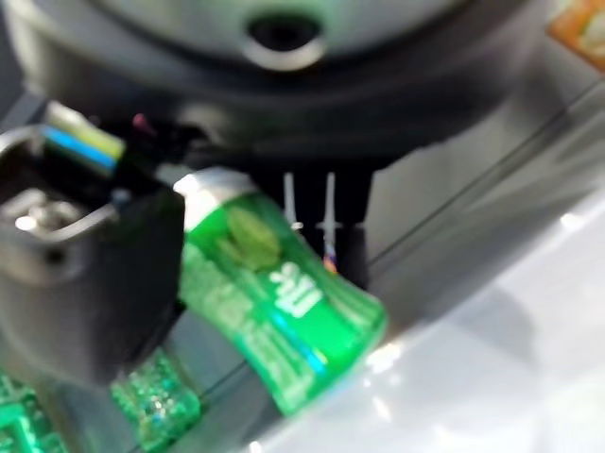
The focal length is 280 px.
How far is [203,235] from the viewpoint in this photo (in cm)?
10.5

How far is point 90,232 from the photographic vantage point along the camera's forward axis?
64 millimetres

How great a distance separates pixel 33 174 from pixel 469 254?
0.439 ft

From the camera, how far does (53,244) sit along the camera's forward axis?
0.06m

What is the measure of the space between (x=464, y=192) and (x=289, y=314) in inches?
10.13

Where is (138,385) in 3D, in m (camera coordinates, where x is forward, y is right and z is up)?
(0.313, -0.179, -0.165)

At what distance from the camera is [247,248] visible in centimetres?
10.5

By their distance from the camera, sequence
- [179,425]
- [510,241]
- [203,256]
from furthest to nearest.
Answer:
[179,425] > [203,256] > [510,241]

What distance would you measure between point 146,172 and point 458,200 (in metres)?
0.29

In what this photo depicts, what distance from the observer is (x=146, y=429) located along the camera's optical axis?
0.938 feet

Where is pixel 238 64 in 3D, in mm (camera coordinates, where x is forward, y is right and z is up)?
(47, -10, 28)

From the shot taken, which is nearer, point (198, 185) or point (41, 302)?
point (41, 302)

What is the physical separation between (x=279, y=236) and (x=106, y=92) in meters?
0.07

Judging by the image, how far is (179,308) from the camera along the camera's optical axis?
0.329 feet

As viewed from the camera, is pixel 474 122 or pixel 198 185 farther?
pixel 198 185

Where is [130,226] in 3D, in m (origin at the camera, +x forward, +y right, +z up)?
(0.070, -0.042, 0.002)

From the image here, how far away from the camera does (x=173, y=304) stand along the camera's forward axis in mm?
96

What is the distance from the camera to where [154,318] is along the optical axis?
9.3 cm

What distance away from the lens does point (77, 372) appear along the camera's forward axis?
8.8 centimetres

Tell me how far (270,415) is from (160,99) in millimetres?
102

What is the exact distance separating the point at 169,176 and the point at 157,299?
0.04m

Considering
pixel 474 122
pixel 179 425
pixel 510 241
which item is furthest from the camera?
pixel 179 425

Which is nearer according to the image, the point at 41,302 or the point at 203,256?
the point at 41,302
